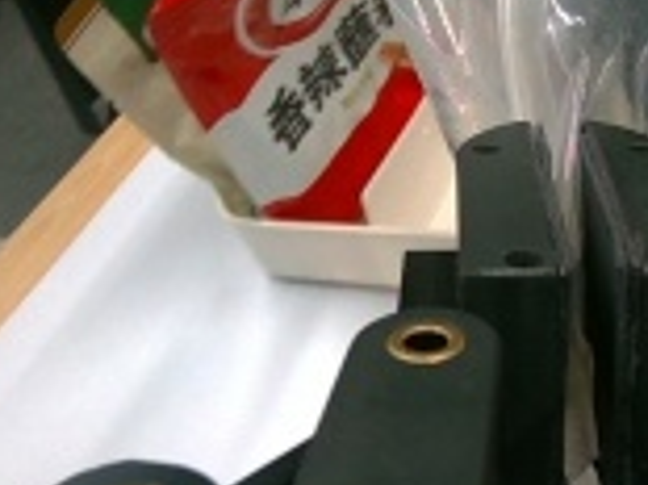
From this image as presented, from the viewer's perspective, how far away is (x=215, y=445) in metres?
0.42

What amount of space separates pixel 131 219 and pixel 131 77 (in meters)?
0.17

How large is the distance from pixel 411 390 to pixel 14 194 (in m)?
1.98

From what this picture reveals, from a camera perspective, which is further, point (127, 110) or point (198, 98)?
point (127, 110)

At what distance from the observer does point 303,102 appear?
42.0 centimetres

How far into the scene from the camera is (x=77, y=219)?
0.60 meters

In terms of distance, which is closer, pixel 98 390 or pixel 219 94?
pixel 219 94

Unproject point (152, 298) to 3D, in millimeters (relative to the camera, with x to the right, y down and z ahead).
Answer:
(-88, 30, 512)

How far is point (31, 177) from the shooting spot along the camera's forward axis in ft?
6.49

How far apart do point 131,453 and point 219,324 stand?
0.256ft

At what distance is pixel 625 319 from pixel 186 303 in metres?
0.43

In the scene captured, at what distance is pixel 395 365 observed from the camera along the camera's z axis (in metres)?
0.07

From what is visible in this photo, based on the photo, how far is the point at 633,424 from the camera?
8.5cm

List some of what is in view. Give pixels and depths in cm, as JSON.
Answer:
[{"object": "tray", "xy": [332, 244], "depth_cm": 43.8}]

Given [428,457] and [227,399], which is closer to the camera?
[428,457]

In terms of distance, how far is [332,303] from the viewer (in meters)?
0.47

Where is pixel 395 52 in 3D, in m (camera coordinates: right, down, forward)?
(0.037, -0.096, 0.461)

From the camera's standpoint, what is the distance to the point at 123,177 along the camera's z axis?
63.2 centimetres
